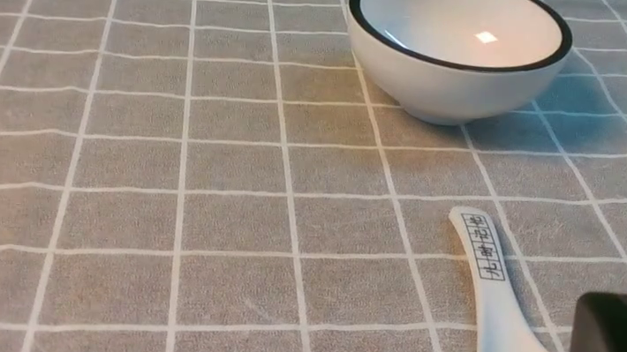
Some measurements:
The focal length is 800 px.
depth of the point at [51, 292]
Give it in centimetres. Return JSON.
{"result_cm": 30.6}

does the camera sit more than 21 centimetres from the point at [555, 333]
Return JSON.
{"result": true}

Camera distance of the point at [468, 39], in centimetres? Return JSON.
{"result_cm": 44.8}

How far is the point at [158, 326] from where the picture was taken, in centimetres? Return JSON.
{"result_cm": 29.7}

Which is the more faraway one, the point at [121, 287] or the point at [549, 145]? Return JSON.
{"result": "point at [549, 145]"}

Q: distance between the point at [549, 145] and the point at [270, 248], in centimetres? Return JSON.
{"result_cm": 17.1}

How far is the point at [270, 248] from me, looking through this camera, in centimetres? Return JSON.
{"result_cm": 33.5}

